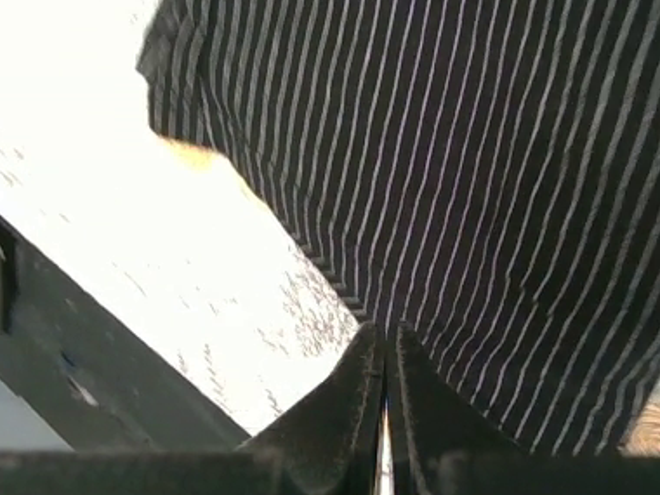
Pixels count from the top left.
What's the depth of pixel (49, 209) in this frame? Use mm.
331 millimeters
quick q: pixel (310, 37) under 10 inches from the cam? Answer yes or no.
yes
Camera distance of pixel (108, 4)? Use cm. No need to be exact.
26 centimeters
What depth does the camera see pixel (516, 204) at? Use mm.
177 millimeters
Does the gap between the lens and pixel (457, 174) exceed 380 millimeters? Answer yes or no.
no
